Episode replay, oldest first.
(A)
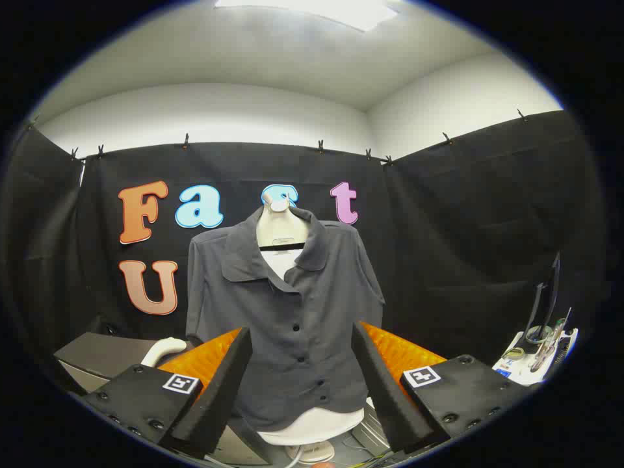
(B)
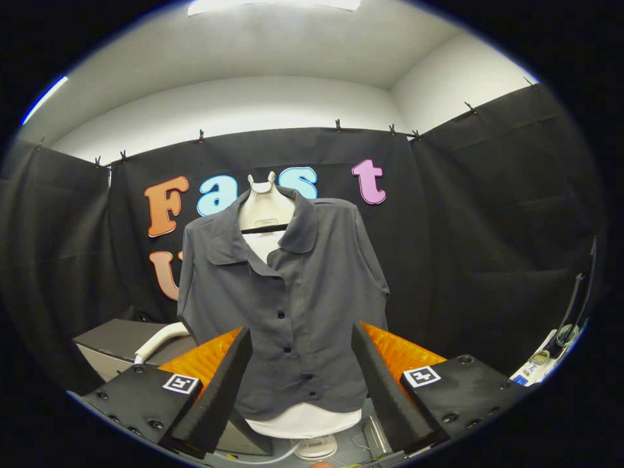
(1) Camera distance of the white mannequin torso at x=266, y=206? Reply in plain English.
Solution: Roughly 44.5 centimetres.
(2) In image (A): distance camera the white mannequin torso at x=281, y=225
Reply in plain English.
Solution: About 46.0 centimetres.
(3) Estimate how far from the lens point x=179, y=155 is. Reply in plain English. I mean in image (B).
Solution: Around 97.3 centimetres.
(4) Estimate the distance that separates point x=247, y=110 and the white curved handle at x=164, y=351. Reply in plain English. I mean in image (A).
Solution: About 160.3 centimetres.
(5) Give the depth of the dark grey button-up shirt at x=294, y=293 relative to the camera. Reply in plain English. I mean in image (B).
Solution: The depth is 39.7 centimetres.
